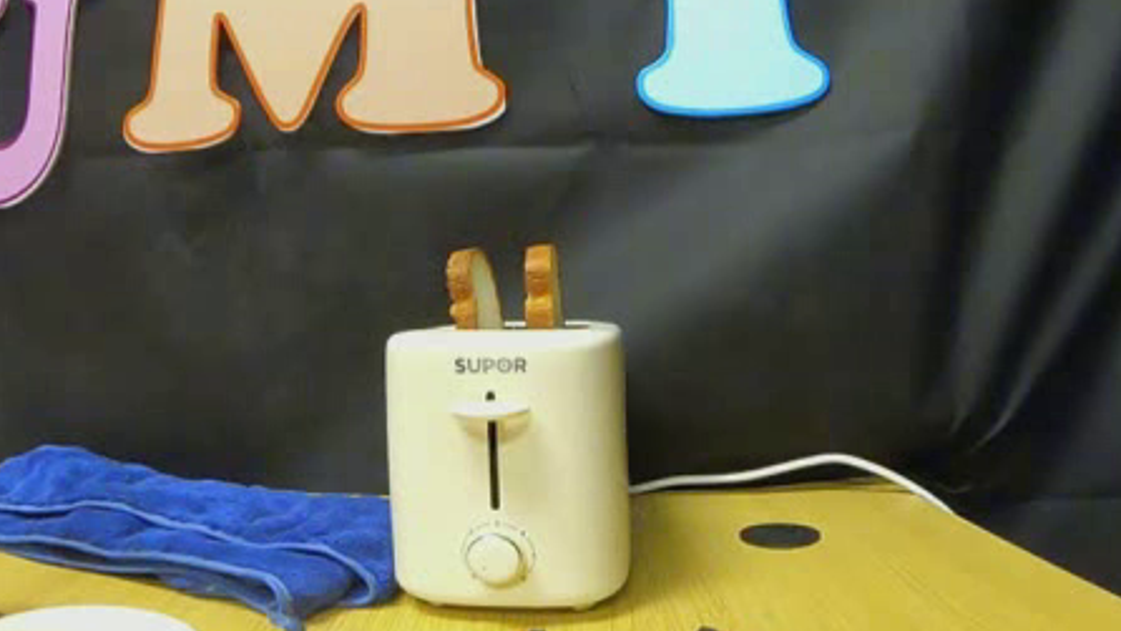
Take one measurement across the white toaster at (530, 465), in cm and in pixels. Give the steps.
Physical size ≈ 13.4 cm
Edge pixels: (388, 472), (624, 461)
Size in pixels = √((624 − 388)² + (472 − 461)²) = 236 px
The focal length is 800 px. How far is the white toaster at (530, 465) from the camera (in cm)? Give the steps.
Depth = focal length × physical size / size in pixels = 800 × 13.4 / 236 = 45.4 cm
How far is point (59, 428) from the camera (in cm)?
76.8
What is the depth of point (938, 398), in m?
0.714
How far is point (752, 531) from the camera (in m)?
0.587
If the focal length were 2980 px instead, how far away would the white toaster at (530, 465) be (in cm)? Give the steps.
Depth = focal length × physical size / size in pixels = 2980 × 13.4 / 236 = 169.2 cm
